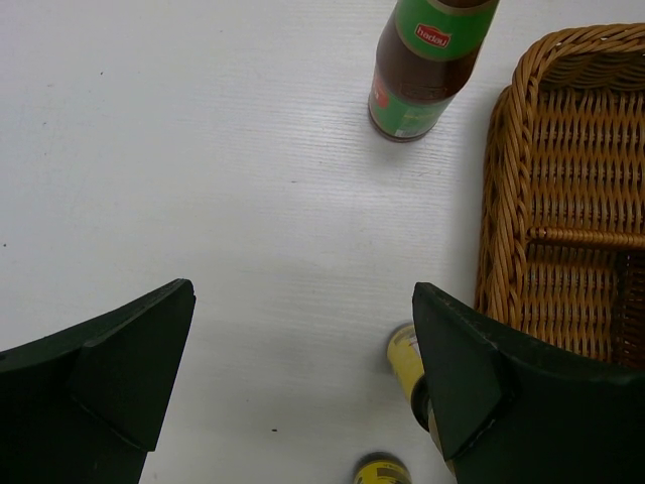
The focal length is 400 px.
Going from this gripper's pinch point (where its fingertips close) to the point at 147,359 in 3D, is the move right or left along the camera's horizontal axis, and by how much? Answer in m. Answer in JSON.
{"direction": "left", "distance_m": 0.042}

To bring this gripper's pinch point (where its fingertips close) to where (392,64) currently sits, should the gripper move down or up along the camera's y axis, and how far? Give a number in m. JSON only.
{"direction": "up", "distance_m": 0.107}

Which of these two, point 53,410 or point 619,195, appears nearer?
point 53,410

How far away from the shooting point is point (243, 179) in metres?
0.310

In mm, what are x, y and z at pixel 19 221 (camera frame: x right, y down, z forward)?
(-246, -20, 327)

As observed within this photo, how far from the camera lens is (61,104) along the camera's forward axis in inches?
12.67

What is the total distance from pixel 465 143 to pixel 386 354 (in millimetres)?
170

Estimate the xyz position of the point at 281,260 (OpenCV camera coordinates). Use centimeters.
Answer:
(-2.6, 1.2, 30.9)

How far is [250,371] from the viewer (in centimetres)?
31.2

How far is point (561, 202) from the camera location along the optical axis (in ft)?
0.938

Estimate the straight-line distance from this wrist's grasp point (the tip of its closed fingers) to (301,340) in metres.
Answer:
0.169

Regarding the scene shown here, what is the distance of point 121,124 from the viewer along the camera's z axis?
1.042 ft

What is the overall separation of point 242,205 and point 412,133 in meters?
0.138

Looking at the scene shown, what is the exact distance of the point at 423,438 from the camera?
302mm

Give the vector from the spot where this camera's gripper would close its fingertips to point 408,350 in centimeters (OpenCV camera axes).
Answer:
(6.4, 4.9, 9.9)

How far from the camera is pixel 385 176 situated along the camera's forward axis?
0.301 meters

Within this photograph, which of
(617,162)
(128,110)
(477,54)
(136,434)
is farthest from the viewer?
(128,110)

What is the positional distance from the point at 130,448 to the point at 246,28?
304 millimetres

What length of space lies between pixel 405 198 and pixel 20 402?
0.271 metres

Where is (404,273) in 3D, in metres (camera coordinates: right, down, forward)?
(0.068, 0.021, 0.301)

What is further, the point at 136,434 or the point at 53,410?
the point at 136,434

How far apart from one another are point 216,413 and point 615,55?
14.56 inches

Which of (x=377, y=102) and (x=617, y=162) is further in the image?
(x=617, y=162)

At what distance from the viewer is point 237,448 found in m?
0.314

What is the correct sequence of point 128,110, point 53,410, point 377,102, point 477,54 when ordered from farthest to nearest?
point 128,110 > point 377,102 > point 477,54 > point 53,410

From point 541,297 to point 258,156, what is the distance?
23.7 centimetres

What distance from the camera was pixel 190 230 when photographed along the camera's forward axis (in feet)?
1.031
